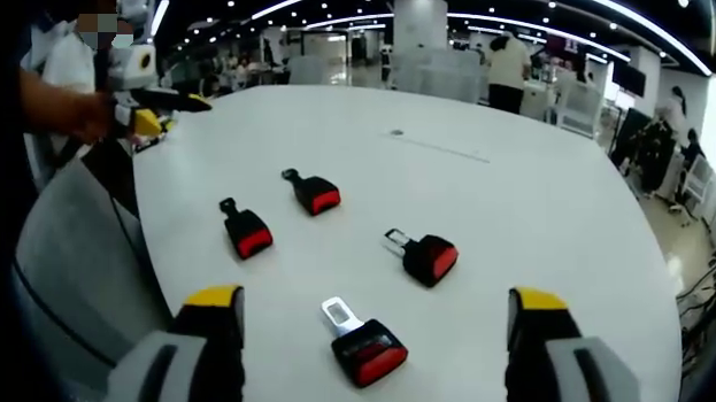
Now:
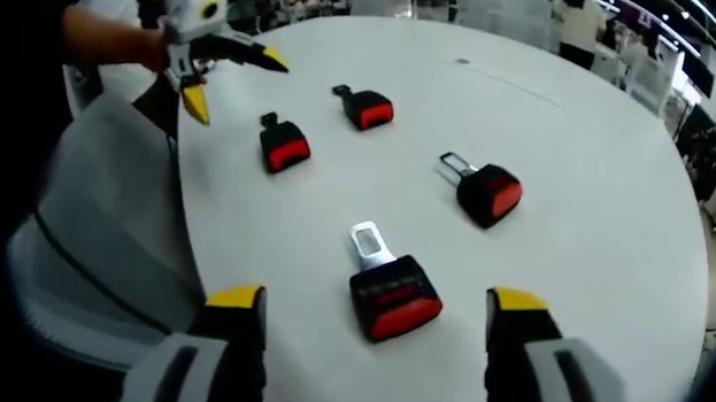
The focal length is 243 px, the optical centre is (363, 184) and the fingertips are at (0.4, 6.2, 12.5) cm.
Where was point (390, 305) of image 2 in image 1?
[367, 358]
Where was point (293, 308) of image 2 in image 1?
[289, 373]
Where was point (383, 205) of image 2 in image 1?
[343, 280]
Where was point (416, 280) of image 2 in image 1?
[384, 336]
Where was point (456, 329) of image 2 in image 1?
[420, 370]
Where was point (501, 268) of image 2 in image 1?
[448, 316]
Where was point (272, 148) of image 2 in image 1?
[240, 238]
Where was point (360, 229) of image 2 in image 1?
[330, 304]
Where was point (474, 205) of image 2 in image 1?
[418, 270]
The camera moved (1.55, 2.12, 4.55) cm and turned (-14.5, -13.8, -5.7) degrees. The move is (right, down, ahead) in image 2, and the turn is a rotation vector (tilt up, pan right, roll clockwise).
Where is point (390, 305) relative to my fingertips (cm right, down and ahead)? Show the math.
In image 1: (367, 358)
Lens distortion: too large to triangulate
Estimated depth ~ 12.5 cm
Right of the camera ~ 1.5 cm
Down from the camera ~ 6.9 cm
From the fingertips = (right, down, depth) - fingertips = (1.5, 6.9, 12.5) - (0.4, 6.2, 12.5) = (1.1, 0.7, 0.0) cm
If I closed now, would that point be between the fingertips? yes
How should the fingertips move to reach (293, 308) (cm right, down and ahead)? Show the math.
In image 1: (289, 373)
Lens distortion: too large to triangulate
Estimated depth ~ 15.2 cm
Right of the camera ~ -5.0 cm
Down from the camera ~ 8.9 cm
From the fingertips = (right, down, depth) - fingertips = (-5.0, 8.9, 15.2) - (0.4, 6.2, 12.5) = (-5.4, 2.7, 2.7) cm
If I closed now, would that point be between the fingertips? no
